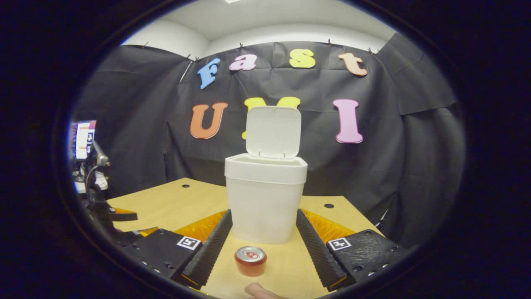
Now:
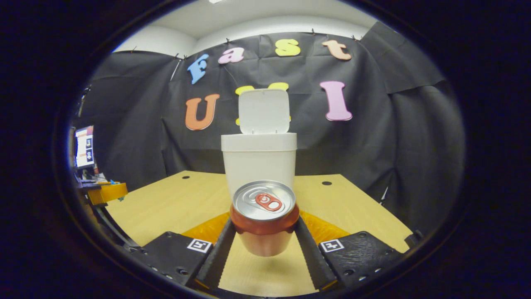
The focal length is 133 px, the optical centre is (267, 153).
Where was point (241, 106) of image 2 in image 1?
[249, 120]
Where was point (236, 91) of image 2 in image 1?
[245, 102]
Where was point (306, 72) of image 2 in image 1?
[320, 87]
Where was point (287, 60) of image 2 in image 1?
[301, 72]
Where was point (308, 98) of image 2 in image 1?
[319, 116]
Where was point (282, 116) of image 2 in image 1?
[292, 139]
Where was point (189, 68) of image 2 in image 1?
[199, 71]
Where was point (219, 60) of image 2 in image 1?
[230, 67]
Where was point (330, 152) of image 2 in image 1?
[336, 174]
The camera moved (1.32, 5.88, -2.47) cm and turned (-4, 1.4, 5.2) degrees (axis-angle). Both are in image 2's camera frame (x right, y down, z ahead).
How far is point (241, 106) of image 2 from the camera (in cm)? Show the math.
Match in image 1: (249, 120)
Lens distortion: too large to triangulate
Depth ~ 47.4 cm
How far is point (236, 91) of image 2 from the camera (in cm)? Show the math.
Match in image 1: (245, 102)
Lens distortion: too large to triangulate
Depth ~ 79.8 cm
